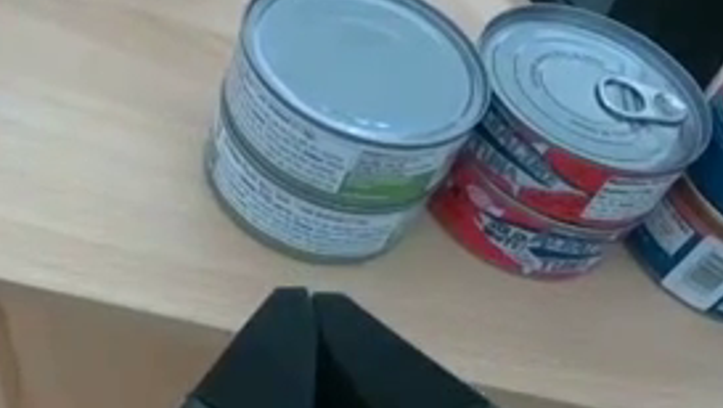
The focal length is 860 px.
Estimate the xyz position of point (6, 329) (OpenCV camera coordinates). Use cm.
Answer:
(-17.3, 6.1, 39.8)

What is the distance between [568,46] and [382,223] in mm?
98

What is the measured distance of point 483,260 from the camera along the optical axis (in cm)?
33.0

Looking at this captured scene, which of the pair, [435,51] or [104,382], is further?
[104,382]

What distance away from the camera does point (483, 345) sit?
1.003 feet

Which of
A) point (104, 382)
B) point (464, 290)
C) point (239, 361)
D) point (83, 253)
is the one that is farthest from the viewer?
point (104, 382)

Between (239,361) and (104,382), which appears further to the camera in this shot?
(104,382)

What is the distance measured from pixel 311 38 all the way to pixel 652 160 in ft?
0.39

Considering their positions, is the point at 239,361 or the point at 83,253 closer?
the point at 239,361

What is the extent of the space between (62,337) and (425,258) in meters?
0.19

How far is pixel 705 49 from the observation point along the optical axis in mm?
1577

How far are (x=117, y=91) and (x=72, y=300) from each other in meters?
0.09

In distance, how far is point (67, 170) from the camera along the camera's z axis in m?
0.28

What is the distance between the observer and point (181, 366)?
1.379 feet

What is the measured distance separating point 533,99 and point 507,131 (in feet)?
0.05

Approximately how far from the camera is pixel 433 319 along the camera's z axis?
0.30 meters

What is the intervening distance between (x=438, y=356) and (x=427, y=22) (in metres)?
0.11

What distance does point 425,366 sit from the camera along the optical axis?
8.4 cm

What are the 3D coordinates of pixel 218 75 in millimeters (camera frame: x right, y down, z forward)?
(-58, -52, 339)

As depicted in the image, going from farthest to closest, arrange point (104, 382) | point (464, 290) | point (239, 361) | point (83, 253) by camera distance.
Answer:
point (104, 382) → point (464, 290) → point (83, 253) → point (239, 361)

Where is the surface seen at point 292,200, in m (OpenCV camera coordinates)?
(-0.024, -0.001, 0.282)

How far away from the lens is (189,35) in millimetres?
347

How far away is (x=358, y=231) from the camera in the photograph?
294 millimetres
